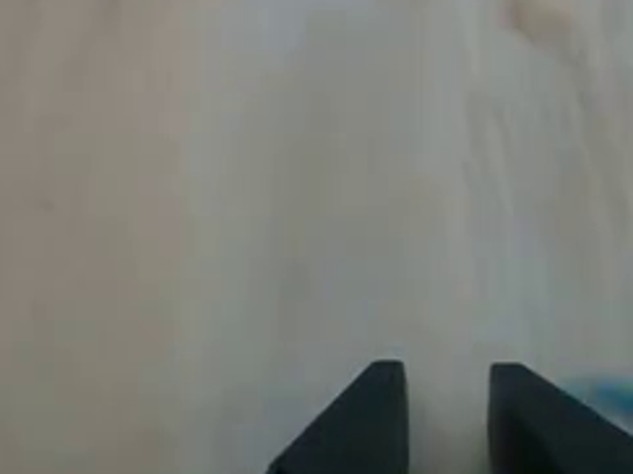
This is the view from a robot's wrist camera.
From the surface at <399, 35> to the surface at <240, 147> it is 1.2 inches.
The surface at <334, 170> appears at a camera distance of 5.1 inches.
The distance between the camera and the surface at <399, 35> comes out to 5.4 inches.
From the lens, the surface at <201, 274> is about 5.0 inches away.
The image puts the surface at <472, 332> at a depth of 4.7 inches.
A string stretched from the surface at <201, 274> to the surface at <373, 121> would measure 1.4 inches.
